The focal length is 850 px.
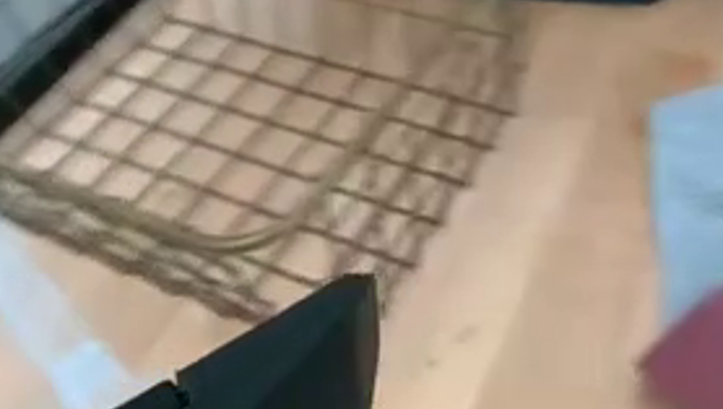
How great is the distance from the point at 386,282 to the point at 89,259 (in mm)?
143

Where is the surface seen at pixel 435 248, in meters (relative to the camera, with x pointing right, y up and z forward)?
(0.034, -0.020, 0.381)

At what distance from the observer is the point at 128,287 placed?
40.4 cm

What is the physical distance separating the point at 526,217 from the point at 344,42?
168 mm

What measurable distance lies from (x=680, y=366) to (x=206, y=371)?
0.246 m

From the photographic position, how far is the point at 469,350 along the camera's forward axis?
0.344 m

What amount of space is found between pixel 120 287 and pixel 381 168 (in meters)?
0.129

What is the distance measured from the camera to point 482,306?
0.356 m

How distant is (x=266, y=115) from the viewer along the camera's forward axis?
1.510 feet

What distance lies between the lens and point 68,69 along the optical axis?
20.37 inches

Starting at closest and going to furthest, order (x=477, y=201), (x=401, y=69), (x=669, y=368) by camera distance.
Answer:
(x=669, y=368) < (x=477, y=201) < (x=401, y=69)

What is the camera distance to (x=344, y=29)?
49.7 cm

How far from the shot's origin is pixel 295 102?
1.523 feet

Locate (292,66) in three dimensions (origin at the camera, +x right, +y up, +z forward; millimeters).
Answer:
(-37, 78, 484)

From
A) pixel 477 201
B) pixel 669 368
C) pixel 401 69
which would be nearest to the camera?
pixel 669 368

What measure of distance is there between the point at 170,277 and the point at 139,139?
99mm

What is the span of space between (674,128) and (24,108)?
1.151 feet

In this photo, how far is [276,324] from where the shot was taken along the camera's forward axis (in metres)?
0.093

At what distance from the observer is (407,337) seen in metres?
0.354

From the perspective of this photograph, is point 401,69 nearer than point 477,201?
No

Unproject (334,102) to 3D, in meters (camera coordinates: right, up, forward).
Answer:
(-0.013, 0.054, 0.457)

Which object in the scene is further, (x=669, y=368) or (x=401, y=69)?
(x=401, y=69)

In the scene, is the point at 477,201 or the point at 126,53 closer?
the point at 477,201
